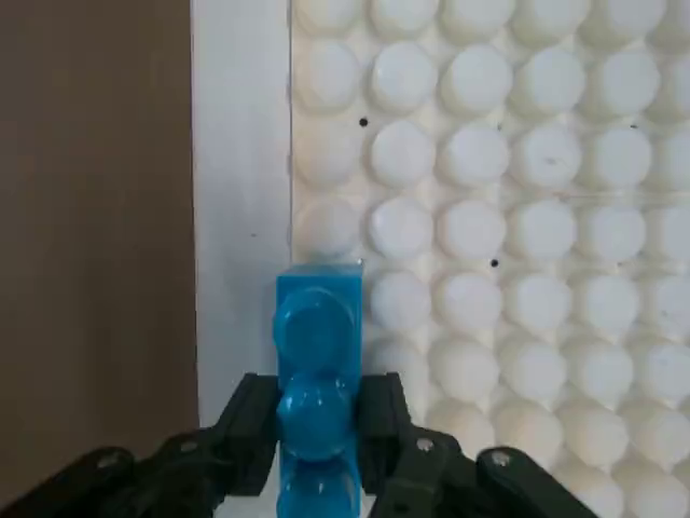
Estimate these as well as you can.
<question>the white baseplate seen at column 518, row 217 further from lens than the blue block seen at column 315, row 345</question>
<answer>yes</answer>
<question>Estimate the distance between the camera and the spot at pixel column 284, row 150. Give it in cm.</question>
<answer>18.9 cm</answer>
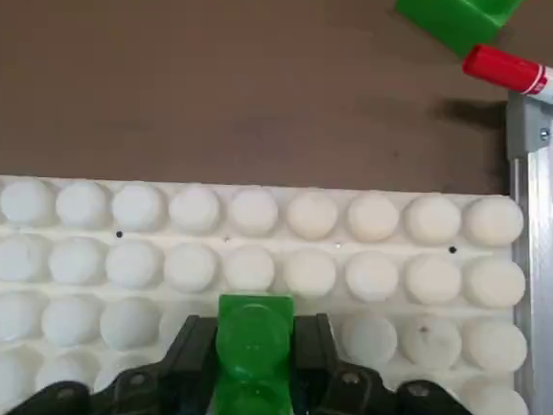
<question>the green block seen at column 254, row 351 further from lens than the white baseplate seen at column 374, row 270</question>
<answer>no</answer>
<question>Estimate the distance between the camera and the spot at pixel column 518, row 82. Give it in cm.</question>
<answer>18.6 cm</answer>
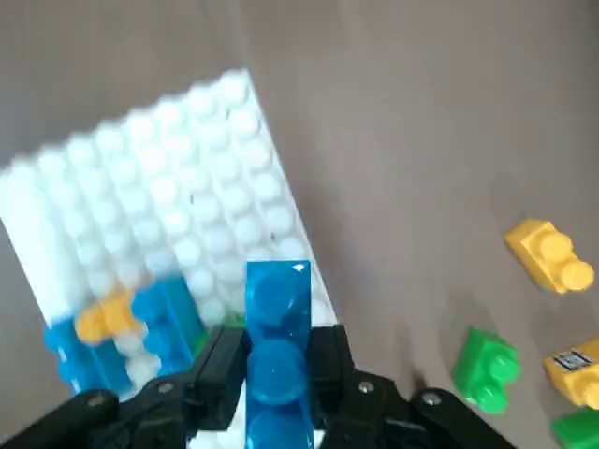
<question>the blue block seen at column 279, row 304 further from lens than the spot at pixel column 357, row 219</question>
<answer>no</answer>
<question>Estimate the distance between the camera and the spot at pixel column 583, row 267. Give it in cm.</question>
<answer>30.9 cm</answer>
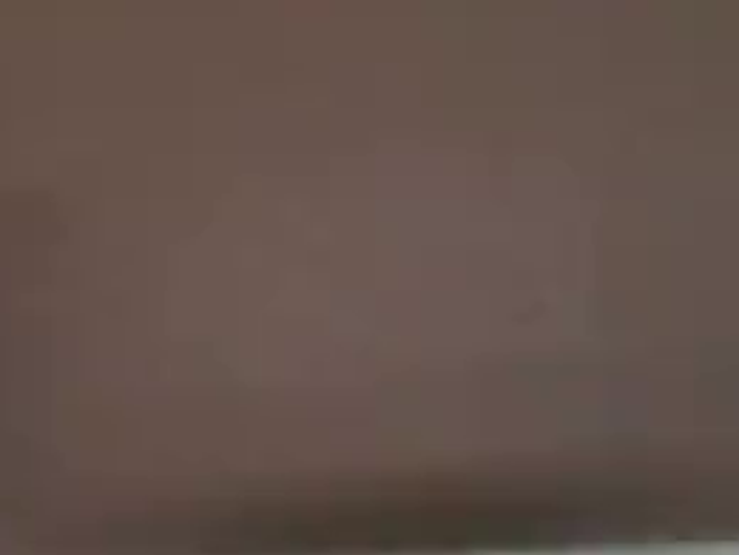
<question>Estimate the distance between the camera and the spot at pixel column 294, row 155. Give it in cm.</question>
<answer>30.4 cm</answer>
